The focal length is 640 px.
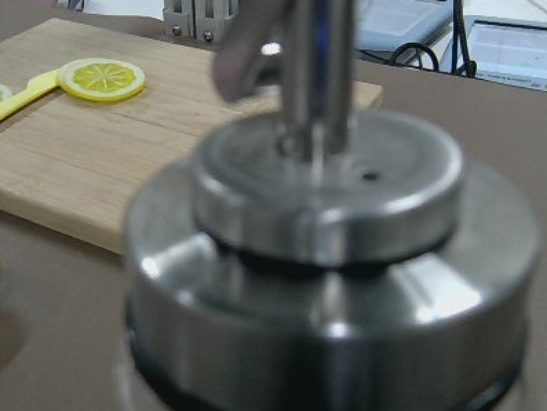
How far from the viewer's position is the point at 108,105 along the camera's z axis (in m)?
0.457

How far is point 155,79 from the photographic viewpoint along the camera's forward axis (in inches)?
19.49

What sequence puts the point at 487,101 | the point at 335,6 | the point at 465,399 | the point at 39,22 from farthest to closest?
the point at 39,22 > the point at 487,101 > the point at 465,399 > the point at 335,6

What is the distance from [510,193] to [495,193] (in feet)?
0.053

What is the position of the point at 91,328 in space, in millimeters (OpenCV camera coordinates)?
(-88, 59, 301)

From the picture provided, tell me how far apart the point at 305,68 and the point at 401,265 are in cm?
7.8

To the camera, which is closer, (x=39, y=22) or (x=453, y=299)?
(x=453, y=299)

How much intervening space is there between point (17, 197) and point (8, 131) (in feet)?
0.264

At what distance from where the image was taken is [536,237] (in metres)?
0.345

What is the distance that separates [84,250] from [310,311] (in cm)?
18.9

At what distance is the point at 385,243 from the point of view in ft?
0.718

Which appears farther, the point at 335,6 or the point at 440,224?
the point at 440,224

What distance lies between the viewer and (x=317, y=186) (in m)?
0.218

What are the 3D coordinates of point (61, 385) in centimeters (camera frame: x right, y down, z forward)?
(-9.3, 7.9, 27.4)

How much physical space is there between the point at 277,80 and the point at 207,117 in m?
0.231

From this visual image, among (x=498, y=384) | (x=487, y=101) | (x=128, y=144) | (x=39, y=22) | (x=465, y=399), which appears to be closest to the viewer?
(x=465, y=399)

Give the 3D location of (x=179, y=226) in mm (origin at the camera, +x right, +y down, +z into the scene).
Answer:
(-35, 8, 239)

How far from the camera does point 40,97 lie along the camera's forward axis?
46.6 centimetres

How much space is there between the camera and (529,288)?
317mm

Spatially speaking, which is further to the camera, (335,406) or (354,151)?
(354,151)

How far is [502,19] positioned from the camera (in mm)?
858

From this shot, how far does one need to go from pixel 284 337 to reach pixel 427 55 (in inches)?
22.23

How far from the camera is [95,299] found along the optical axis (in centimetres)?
31.8
